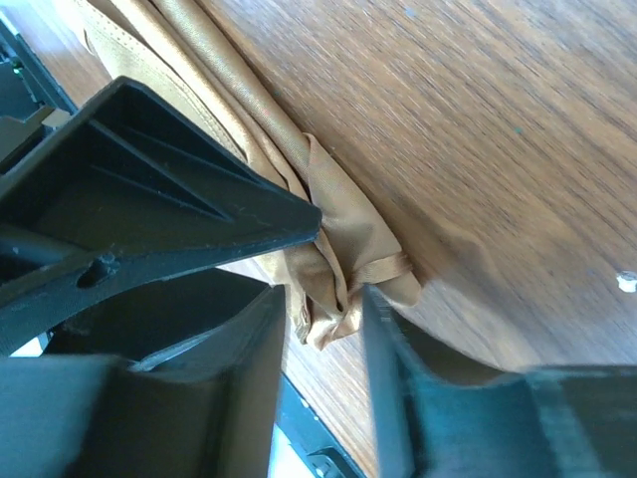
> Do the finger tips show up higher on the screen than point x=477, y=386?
Yes.
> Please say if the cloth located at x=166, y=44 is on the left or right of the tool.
Left, no doubt.
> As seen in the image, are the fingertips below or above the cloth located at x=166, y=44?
In the image, the fingertips are below the cloth located at x=166, y=44.
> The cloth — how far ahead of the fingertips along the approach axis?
0.106 metres along the approach axis.
